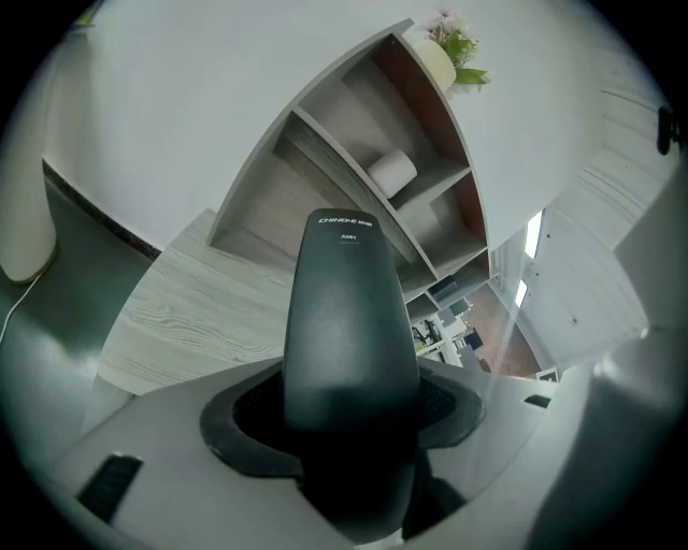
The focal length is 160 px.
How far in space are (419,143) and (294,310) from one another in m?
0.494

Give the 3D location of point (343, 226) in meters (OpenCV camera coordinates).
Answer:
(0.000, -0.037, 0.114)

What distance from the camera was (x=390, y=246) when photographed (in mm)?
565

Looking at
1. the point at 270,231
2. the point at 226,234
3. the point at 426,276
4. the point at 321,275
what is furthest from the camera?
the point at 426,276

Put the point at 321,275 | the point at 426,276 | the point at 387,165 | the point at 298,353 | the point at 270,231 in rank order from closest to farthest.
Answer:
the point at 298,353, the point at 321,275, the point at 387,165, the point at 270,231, the point at 426,276

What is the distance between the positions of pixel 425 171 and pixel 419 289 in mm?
396

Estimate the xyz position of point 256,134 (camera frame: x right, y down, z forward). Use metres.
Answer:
(-0.207, -0.338, 0.284)

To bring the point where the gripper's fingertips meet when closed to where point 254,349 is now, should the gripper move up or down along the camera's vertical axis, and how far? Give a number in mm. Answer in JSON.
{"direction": "down", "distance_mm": 90}

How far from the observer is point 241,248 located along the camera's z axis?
393mm

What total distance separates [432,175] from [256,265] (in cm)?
50.9

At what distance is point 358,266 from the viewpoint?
0.329 ft

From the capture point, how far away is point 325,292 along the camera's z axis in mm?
93

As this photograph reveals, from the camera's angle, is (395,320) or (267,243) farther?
(267,243)

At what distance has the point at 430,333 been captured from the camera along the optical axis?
3304mm

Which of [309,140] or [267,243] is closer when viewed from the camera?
[309,140]

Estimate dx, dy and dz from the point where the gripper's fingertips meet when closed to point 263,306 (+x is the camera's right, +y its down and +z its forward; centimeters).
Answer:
(-19.4, 1.7, 24.4)

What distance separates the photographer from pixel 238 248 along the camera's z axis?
38.3 centimetres

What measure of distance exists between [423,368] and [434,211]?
55.4cm

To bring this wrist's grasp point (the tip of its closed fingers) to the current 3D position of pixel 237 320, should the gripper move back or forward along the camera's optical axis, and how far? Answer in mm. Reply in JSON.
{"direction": "forward", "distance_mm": 176}

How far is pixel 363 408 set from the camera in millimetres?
62

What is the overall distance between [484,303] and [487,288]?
0.494 m

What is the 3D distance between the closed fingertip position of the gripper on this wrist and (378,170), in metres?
0.347

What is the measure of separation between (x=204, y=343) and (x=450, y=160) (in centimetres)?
65.0

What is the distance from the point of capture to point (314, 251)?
106mm

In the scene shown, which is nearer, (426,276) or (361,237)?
(361,237)

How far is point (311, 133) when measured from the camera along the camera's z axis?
0.287 meters

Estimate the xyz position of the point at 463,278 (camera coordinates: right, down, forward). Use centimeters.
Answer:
(58.1, 1.1, 67.9)
